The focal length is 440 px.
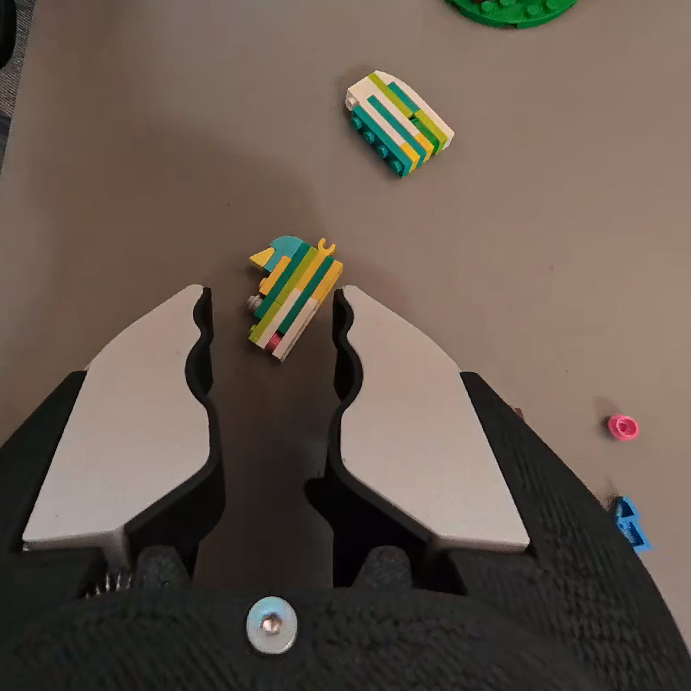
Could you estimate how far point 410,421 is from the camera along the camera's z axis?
0.09 metres

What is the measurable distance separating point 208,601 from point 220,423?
3.95 inches

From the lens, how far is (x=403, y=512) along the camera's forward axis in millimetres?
70

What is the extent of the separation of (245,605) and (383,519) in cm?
2.5

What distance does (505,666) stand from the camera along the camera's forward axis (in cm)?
5.2

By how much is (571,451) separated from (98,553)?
0.14 metres

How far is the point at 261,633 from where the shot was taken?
0.171 feet

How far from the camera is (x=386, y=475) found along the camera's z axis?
0.07 metres

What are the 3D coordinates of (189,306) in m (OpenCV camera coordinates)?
(-0.041, -0.010, 0.108)

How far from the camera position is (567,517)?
0.07m

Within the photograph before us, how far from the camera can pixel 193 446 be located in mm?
74

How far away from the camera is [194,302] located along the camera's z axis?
0.11 meters

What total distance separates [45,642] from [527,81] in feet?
0.72

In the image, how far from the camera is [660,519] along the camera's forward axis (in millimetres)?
156

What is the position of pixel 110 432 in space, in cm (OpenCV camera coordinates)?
(-4.3, 1.5, 7.4)

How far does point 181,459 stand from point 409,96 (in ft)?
0.52

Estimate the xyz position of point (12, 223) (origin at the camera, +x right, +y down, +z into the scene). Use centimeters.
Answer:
(-13.3, -4.9, 15.4)
